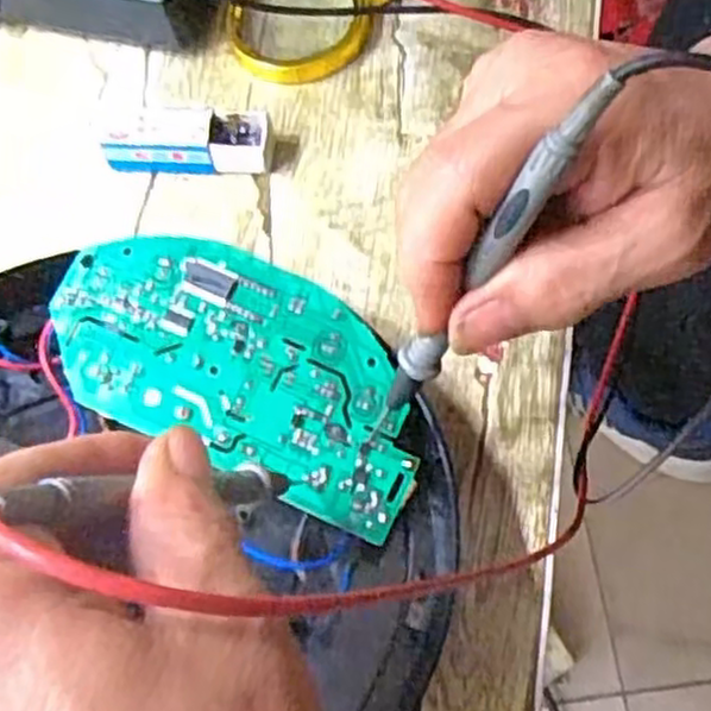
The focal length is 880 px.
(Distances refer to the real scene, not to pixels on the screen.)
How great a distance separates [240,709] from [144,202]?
0.29m

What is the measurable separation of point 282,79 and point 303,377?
172 mm

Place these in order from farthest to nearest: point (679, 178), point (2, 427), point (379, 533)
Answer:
point (2, 427), point (379, 533), point (679, 178)

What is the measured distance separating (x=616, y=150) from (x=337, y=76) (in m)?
0.21

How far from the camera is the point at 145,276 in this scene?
0.32 meters

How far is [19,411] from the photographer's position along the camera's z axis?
33.6cm

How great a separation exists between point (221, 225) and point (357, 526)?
0.16 m

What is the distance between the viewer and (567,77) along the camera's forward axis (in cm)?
22.5

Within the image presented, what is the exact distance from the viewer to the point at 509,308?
24.3cm

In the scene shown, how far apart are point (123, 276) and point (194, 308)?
3.0 cm

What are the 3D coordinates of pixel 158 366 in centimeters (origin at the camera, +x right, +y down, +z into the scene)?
(-7.0, 0.4, 31.7)

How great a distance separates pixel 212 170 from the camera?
0.40 metres

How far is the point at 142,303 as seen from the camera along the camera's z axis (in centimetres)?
32.2

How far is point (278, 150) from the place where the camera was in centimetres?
39.9

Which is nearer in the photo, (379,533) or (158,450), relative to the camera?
(158,450)

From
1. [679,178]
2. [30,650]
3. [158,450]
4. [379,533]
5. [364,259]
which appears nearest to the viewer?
[30,650]

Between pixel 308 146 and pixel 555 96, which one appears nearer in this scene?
pixel 555 96

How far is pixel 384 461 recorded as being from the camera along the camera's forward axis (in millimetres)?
303

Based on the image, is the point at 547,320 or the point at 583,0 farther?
the point at 583,0

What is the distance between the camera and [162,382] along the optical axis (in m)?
0.32

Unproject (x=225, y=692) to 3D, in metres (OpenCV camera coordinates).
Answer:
(-0.021, 0.056, 0.147)

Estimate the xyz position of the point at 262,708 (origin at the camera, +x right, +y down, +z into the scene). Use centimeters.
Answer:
(-1.6, 5.9, 14.8)

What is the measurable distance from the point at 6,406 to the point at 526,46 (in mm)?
228
